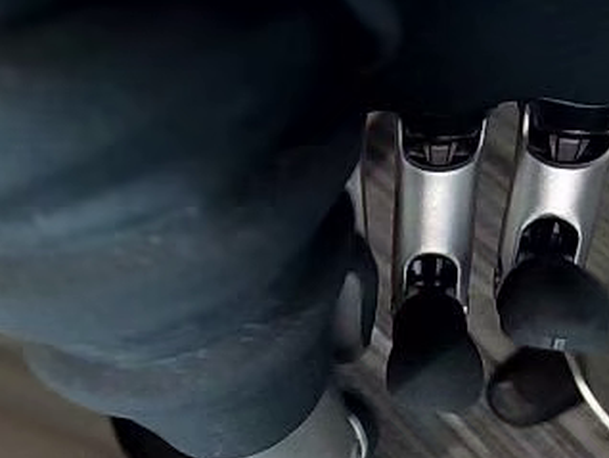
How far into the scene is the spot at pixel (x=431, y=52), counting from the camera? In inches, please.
About 2.9 in.

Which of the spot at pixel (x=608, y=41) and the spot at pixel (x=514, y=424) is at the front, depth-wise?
Should be the spot at pixel (x=608, y=41).

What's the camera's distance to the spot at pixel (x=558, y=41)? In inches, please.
Estimated at 2.9 in.

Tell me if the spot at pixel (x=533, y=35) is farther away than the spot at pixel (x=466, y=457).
no

